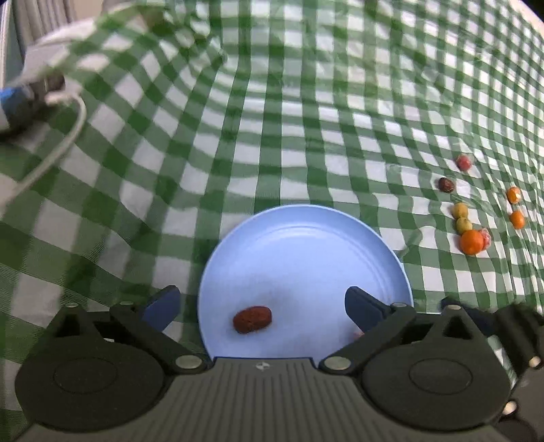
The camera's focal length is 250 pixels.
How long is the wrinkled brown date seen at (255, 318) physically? 0.033 m
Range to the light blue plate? 0.244 m
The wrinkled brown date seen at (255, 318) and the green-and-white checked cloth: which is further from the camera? the green-and-white checked cloth
